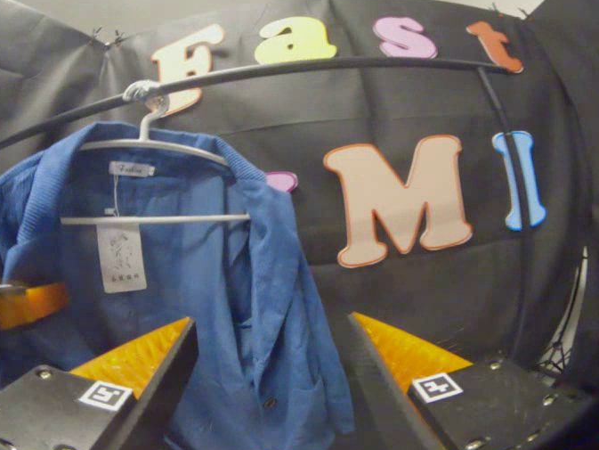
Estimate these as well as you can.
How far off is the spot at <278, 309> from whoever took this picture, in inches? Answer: I'd say 12.0 in.
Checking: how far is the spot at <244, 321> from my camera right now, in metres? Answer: It's 0.329 m away.
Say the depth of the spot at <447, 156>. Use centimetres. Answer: 62.6 cm from the camera.
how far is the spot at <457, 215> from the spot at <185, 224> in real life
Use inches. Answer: Close to 24.7 in.
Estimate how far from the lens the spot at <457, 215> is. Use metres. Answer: Approximately 0.639 m.
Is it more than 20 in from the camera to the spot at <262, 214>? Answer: No
